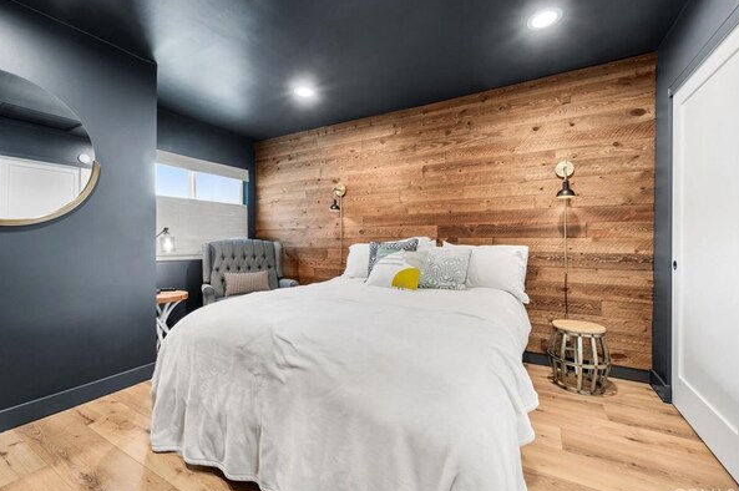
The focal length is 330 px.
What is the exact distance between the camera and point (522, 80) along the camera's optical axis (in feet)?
9.94

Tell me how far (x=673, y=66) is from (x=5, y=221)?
14.2 feet

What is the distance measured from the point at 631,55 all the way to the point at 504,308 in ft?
7.59

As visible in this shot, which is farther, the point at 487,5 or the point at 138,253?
the point at 138,253

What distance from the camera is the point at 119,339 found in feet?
7.96

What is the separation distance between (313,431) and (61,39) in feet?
9.50

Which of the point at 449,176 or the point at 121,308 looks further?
the point at 449,176

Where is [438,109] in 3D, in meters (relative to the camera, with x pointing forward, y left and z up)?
(3.50, -0.71, 1.44)

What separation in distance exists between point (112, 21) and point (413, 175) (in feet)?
8.95

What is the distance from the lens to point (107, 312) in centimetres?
236

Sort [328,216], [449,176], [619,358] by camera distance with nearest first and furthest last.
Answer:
[619,358] → [449,176] → [328,216]

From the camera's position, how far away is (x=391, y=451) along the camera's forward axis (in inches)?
41.1

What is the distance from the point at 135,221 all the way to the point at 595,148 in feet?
12.2

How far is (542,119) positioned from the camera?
298 centimetres

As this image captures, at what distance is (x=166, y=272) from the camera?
362 cm

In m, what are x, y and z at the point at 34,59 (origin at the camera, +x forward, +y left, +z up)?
(2.00, 2.10, 1.17)

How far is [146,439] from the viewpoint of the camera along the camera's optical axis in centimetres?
182

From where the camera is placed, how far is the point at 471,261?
2779 millimetres

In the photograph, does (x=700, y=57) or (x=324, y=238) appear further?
(x=324, y=238)

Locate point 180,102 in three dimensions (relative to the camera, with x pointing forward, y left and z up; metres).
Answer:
(3.41, 2.00, 1.50)

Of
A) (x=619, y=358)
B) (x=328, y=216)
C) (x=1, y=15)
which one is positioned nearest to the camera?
(x=1, y=15)

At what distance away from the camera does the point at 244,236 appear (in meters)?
4.64

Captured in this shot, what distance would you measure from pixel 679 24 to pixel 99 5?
12.0ft
